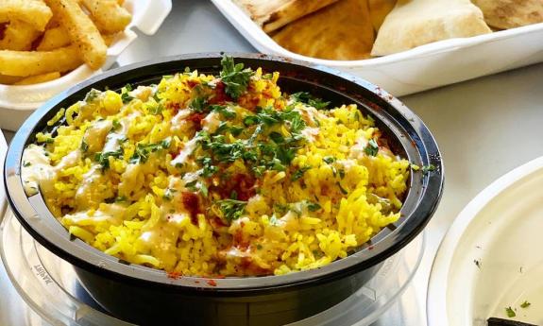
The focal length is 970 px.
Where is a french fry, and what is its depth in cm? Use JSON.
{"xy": [39, 78], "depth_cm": 53.7}
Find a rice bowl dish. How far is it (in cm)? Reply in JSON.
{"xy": [217, 174], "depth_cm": 40.4}
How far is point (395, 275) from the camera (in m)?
0.43
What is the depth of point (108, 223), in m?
0.39
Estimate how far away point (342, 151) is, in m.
0.42
